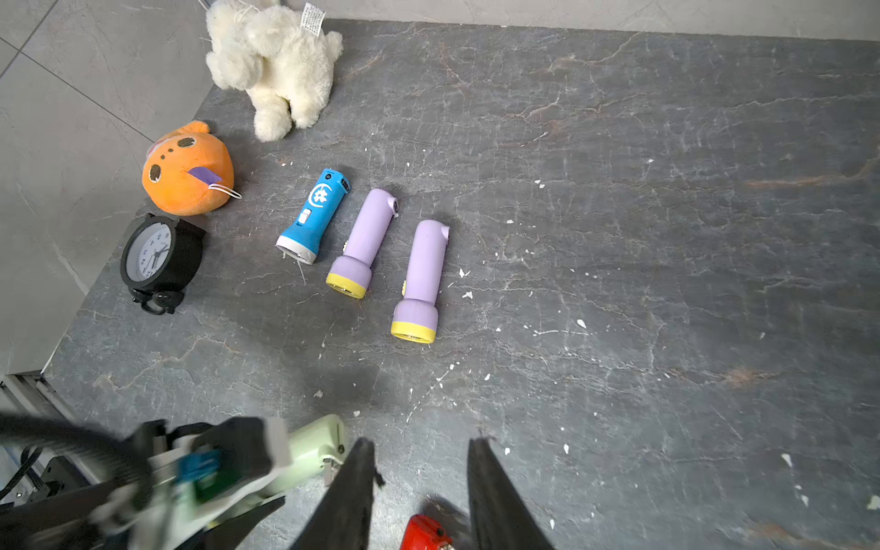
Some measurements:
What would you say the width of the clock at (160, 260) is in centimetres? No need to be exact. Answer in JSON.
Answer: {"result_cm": 11}
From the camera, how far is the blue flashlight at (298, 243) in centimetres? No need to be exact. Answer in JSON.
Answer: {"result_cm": 36}
